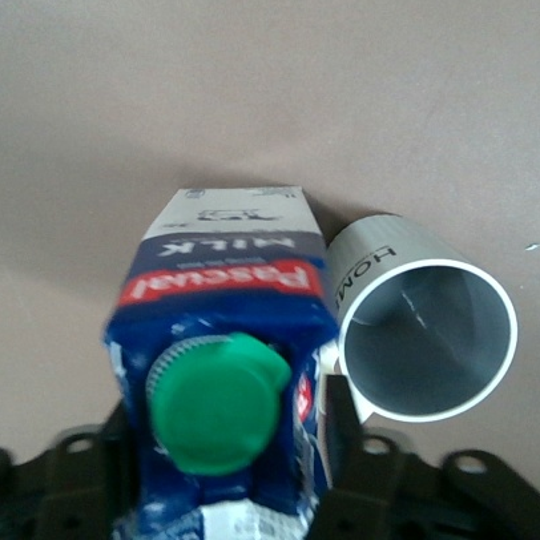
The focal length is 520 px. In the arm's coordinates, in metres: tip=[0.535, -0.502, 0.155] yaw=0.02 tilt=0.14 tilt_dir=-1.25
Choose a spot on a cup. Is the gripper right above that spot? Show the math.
Cup: at (426, 346)
Going straight down, the gripper lands at: (240, 421)
Error right in the picture ≈ 0.100 m
Error up in the picture ≈ -0.034 m (measured in the arm's xy plane; from this camera angle, the point appears above the landing spot)
Picture right, in the arm's axes = (cos(yaw), sin(yaw)) = (cos(0.02), sin(0.02)) = (1.000, 0.020)
Picture up, in the arm's axes = (-sin(yaw), cos(yaw)) = (-0.020, 1.000)
Move = error right × picture right + error up × picture up = 0.100 × (1.000, 0.020) + (-0.034) × (-0.020, 1.000) = (0.101, -0.032) m
New position = tip + move = (0.535, -0.502) + (0.101, -0.032) = (0.636, -0.534) m
Distance to move = √(0.101² + (-0.032)²) = 0.106 m
Lined up (within 0.02 m)? 0.106 ≥ 0.02, so no
